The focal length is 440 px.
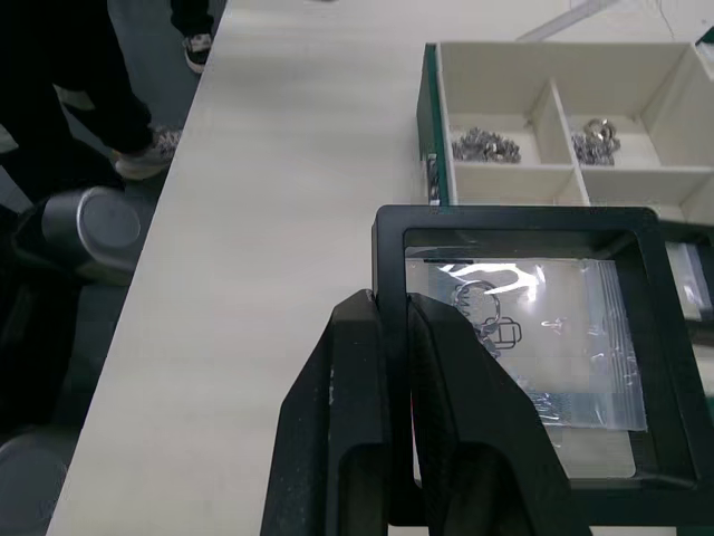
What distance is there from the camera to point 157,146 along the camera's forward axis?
103.4 cm

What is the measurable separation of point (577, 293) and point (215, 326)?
0.634ft

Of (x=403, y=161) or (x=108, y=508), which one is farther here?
(x=403, y=161)

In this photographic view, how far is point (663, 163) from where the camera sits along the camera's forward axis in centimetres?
28.8

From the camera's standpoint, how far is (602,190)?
0.26m

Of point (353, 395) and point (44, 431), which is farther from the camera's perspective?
point (44, 431)

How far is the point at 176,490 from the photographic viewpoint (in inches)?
8.24

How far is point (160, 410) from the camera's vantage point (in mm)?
227

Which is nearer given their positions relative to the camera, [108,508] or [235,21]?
[108,508]

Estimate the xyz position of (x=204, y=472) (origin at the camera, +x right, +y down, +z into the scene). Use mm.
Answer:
(-75, 102, 212)

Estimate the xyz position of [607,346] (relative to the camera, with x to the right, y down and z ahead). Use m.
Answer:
(0.060, 0.020, 0.104)

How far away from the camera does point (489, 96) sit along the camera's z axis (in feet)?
0.97

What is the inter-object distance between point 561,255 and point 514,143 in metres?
0.20

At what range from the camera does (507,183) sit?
0.26 m

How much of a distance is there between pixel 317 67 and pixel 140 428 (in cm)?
27.9

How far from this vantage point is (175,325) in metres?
0.25

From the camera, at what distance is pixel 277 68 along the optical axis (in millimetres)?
343

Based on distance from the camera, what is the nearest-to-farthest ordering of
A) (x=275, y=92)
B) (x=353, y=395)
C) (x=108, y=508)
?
(x=353, y=395), (x=108, y=508), (x=275, y=92)

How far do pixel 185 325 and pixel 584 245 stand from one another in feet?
0.69

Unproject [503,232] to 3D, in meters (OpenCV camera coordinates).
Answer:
(0.036, -0.008, 0.107)

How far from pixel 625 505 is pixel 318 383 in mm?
67

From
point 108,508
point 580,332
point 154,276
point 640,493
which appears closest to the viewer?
point 640,493

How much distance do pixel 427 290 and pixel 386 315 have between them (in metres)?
0.02
